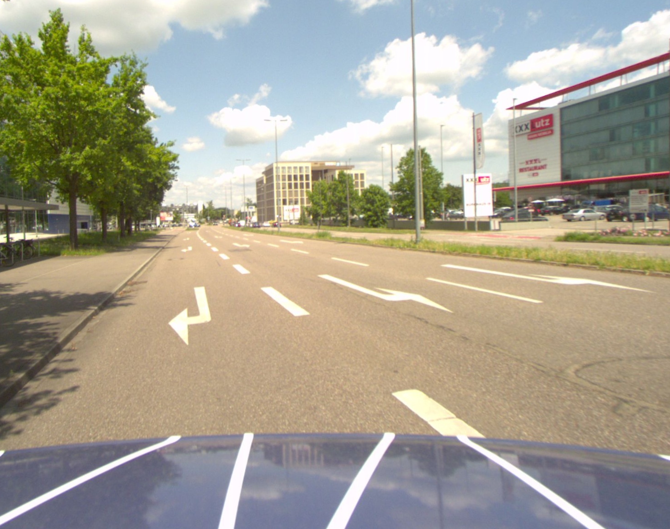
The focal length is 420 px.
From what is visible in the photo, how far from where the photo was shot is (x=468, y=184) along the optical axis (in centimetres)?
4457

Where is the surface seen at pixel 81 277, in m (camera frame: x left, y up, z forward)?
(8.30, -0.48, 12.35)

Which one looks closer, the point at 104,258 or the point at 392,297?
the point at 392,297

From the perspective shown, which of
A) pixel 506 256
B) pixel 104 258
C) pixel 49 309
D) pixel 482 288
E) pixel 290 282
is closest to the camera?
pixel 49 309

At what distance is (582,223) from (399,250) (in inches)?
1484

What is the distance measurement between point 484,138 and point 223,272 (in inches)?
1353

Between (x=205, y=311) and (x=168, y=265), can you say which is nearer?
(x=205, y=311)

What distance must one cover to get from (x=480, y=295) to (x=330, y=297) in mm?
2772

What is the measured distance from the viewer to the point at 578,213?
55.0m

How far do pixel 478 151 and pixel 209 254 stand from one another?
30236 mm

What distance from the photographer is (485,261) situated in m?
13.5

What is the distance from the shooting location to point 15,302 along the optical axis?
8.16 meters

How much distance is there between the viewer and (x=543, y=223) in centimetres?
4388

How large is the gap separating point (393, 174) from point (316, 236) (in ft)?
99.9

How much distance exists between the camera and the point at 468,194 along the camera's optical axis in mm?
44693

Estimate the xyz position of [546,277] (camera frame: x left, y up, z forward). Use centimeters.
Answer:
(-453, -21, 1056)

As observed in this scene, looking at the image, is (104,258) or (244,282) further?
(104,258)

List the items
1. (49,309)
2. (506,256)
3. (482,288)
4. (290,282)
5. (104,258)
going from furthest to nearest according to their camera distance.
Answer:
(104,258)
(506,256)
(290,282)
(482,288)
(49,309)

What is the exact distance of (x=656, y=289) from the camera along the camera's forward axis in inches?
344

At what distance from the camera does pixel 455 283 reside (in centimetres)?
1001

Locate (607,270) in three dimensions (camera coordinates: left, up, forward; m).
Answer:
(-5.68, -0.05, 10.48)

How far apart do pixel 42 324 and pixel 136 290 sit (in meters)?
4.28

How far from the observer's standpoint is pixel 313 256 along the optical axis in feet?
57.5
